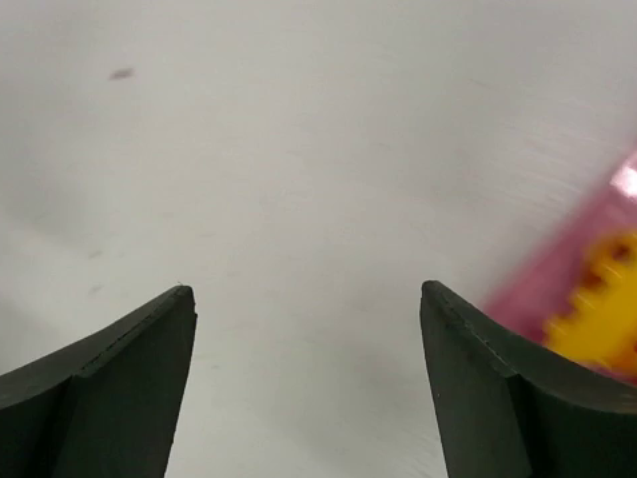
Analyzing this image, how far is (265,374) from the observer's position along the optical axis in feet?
1.153

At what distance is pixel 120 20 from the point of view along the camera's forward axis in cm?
43.3

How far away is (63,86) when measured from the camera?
459 mm

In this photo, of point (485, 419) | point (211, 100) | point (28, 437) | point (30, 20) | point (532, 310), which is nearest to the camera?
point (28, 437)

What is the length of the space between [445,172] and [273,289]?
0.441 ft

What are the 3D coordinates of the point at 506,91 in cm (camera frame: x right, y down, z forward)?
(10.6, -8.3, 29.3)

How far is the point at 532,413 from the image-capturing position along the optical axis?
7.0 centimetres

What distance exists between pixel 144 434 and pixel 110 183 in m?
0.354

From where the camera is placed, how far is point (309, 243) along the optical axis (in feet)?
1.124

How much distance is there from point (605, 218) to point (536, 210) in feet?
0.111

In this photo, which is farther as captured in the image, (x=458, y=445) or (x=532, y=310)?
(x=532, y=310)

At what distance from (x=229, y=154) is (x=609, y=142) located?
0.787 feet

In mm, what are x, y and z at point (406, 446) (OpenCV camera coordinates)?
(51, 120, 307)

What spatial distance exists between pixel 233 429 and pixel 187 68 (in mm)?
264

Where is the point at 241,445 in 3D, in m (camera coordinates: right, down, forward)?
(-0.052, 0.138, 0.356)

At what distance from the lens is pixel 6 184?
1.597ft

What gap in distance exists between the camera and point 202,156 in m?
0.386

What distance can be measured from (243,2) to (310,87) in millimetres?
91

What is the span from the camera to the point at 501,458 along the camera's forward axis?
0.273 ft

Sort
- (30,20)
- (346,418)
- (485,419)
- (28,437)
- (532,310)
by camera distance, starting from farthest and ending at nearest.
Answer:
(30,20) → (346,418) → (532,310) → (485,419) → (28,437)

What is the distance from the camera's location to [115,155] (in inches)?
16.76

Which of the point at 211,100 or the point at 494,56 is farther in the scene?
the point at 211,100

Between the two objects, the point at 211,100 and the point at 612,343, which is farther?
the point at 211,100
